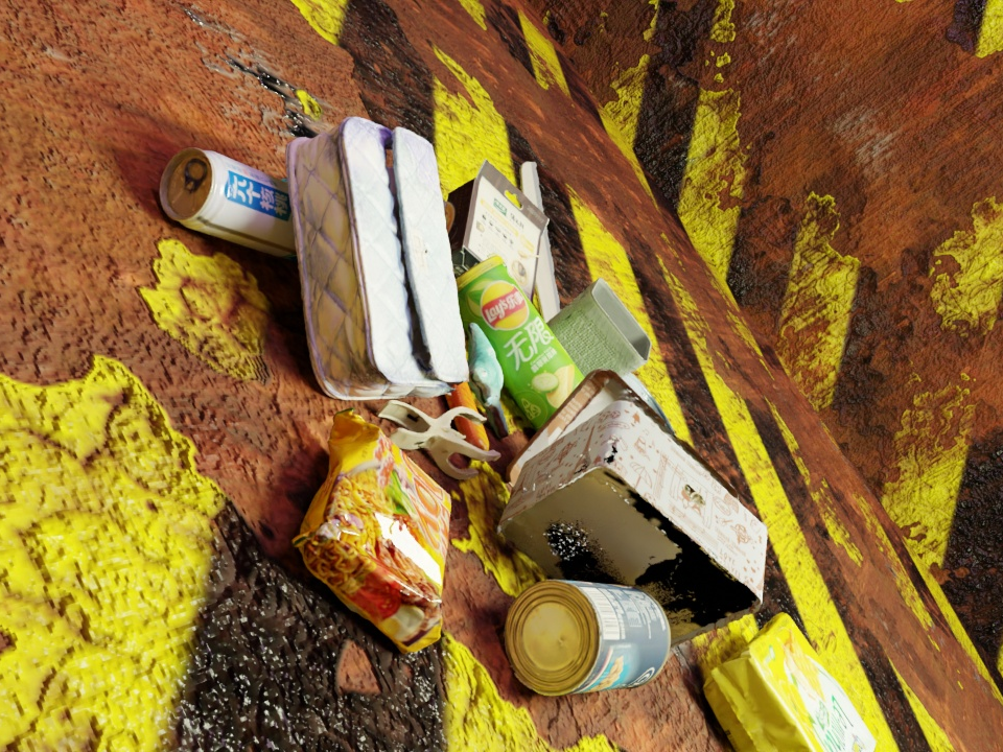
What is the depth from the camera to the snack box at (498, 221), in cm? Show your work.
Edges: (483, 161), (530, 297)
Real span parallel to the image plane ~ 15.5 cm
Apparent span = sqrt((530 - 483)**2 + (297 - 161)**2) = 144 px
Focal length ~ 960 px
Depth = focal length * real span / apparent span = 960 * 15.5 / 144 = 103.3 cm
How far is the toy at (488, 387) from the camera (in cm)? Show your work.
Edges: (474, 322), (502, 438)
Real span parallel to the image plane ~ 10.6 cm
Apparent span = sqrt((502 - 474)**2 + (438 - 322)**2) = 119 px
Depth = focal length * real span / apparent span = 960 * 10.6 / 119 = 85.5 cm
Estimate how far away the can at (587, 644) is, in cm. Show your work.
Edges: (504, 637), (670, 637)
Real span parallel to the image plane ~ 11.5 cm
Apparent span = 670 - 504 = 166 px
Depth = focal length * real span / apparent span = 960 * 11.5 / 166 = 66.5 cm
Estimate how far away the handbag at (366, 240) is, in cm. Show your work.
Edges: (352, 117), (394, 399)
Real span parallel to the image plane ~ 20.5 cm
Apparent span = sqrt((394 - 352)**2 + (399 - 117)**2) = 285 px
Depth = focal length * real span / apparent span = 960 * 20.5 / 285 = 69.1 cm
